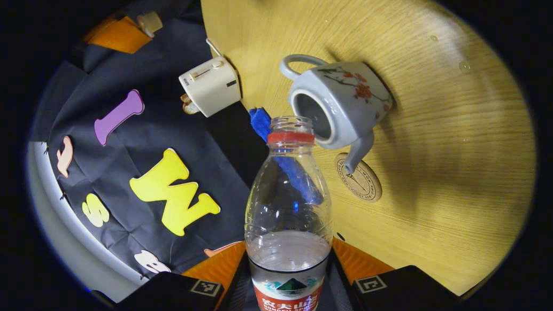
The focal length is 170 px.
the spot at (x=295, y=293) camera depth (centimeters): 7.5
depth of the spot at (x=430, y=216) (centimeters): 12.9
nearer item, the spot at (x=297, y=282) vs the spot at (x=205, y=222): spot at (x=297, y=282)
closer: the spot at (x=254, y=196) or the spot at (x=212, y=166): spot at (x=254, y=196)
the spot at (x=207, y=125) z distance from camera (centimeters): 61.6
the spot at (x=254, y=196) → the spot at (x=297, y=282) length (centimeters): 6.9
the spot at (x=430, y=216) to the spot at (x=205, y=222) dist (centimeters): 75.8
